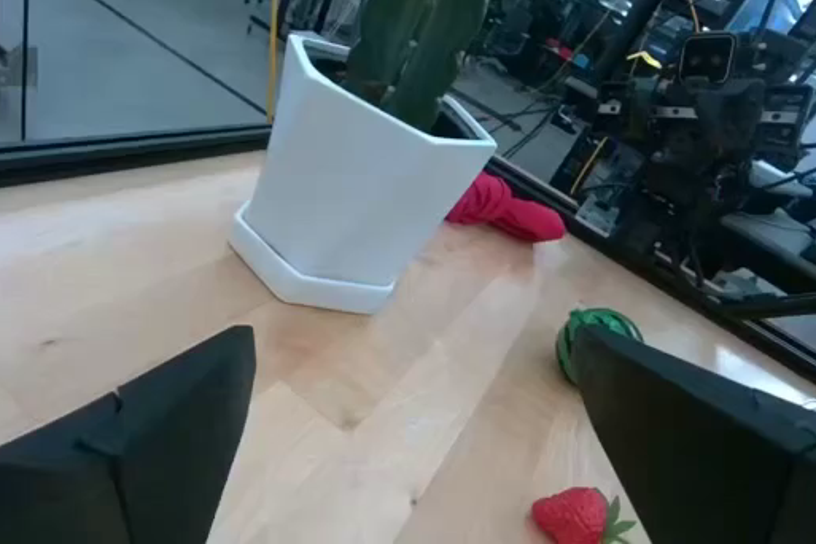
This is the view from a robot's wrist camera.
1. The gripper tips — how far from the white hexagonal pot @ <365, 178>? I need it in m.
roughly 0.190 m
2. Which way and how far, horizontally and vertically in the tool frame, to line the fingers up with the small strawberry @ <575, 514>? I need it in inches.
3.6 in right, 6.0 in down
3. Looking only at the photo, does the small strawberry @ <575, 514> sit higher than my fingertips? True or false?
false
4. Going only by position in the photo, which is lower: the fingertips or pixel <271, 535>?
pixel <271, 535>
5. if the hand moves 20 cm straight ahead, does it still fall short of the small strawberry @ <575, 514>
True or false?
false
